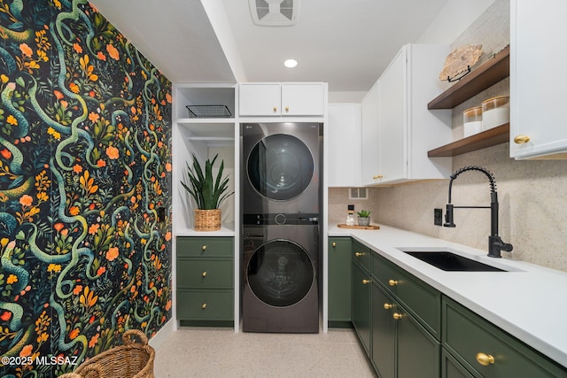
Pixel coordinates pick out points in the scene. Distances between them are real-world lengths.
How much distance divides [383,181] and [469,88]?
0.84m

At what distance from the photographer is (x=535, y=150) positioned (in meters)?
0.86

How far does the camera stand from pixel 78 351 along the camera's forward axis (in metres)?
1.25

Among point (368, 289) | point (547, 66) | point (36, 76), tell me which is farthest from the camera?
point (368, 289)

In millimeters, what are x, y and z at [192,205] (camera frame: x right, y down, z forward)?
(-916, 170, 2475)

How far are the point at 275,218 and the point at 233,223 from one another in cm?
69

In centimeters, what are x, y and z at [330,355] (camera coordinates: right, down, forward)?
(35, 127, 187)

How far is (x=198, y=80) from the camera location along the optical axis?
2.14 metres

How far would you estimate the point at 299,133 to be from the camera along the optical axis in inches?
83.7

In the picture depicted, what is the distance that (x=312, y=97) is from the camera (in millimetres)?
2154

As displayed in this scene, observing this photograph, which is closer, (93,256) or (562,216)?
(562,216)

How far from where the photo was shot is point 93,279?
1.33 m

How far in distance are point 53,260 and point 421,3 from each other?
2684 mm

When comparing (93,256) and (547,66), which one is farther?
(93,256)

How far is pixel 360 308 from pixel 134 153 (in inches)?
78.7

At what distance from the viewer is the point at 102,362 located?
50.8 inches

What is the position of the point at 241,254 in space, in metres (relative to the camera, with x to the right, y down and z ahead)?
(-0.37, 0.57, 2.15)

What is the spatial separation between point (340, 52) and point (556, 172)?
1866 mm

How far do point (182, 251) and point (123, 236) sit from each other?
0.66 meters

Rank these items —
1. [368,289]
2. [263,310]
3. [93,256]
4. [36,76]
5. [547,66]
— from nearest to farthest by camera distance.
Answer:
[547,66] < [36,76] < [93,256] < [368,289] < [263,310]

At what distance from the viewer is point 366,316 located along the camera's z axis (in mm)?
1748

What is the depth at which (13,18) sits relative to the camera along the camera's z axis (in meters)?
0.95

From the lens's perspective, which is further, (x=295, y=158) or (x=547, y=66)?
(x=295, y=158)
